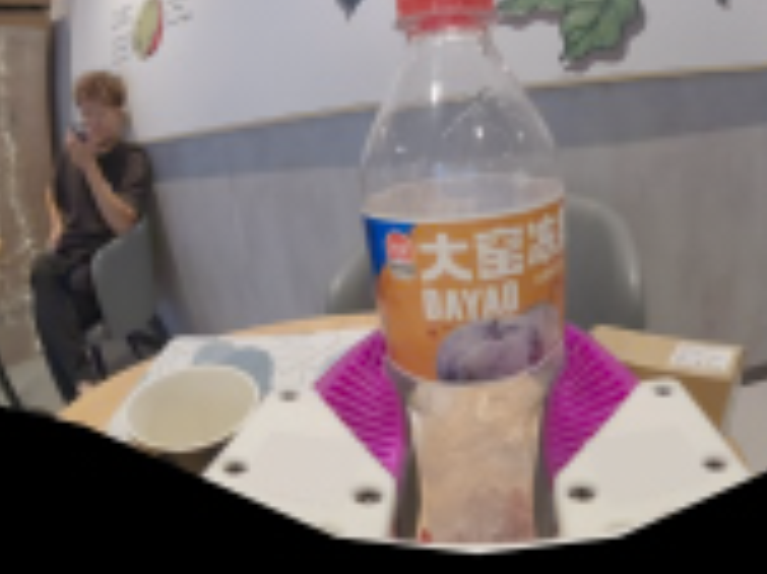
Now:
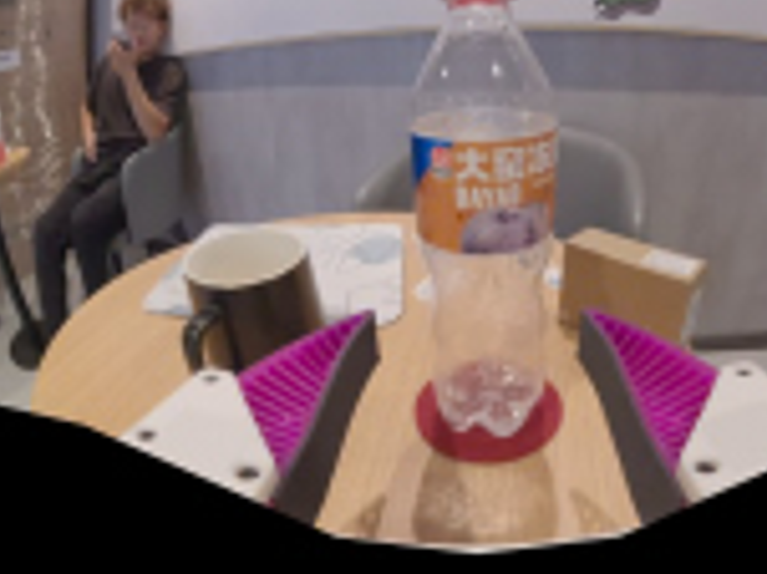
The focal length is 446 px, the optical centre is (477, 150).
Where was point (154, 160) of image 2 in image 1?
[124, 253]
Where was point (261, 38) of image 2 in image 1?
[220, 123]
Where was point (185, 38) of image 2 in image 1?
[145, 125]
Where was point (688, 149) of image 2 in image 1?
[674, 195]
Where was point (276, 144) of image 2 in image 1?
[246, 234]
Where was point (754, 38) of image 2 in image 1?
[728, 69]
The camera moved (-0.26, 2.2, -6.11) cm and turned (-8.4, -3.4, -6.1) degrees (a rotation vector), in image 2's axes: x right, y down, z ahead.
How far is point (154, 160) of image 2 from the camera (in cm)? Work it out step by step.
In image 1: (124, 253)
Lens distortion: too large to triangulate
Depth by eye: about 133.4 cm
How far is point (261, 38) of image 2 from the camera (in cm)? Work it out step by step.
In image 1: (220, 123)
Lens distortion: too large to triangulate
Depth by eye: about 138.6 cm
